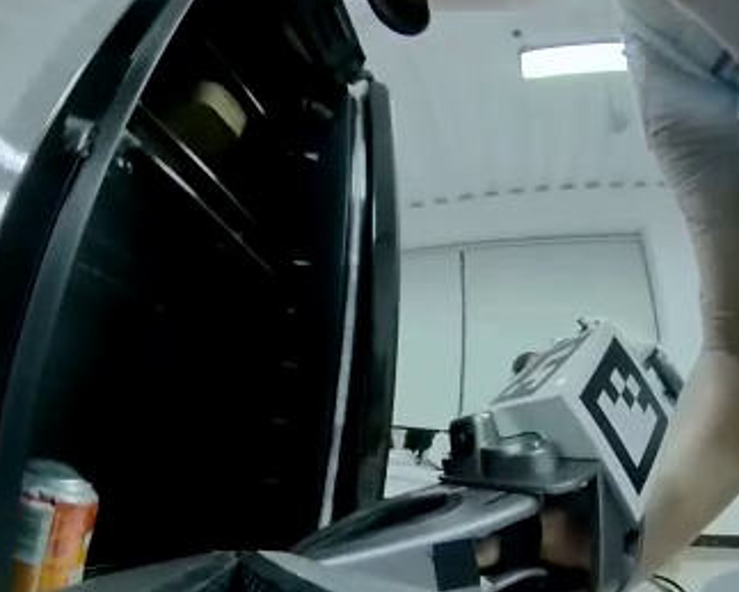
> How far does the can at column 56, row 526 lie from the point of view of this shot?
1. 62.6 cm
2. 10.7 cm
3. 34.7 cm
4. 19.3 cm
2.
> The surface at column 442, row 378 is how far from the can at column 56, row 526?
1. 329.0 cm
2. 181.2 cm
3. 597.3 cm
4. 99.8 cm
1.
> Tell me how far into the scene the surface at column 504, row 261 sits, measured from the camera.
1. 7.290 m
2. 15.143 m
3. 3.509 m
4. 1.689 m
3.
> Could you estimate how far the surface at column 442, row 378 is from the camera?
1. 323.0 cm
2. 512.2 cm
1.
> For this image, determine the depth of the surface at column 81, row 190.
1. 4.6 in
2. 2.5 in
1.
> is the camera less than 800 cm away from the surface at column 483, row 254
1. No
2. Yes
2.
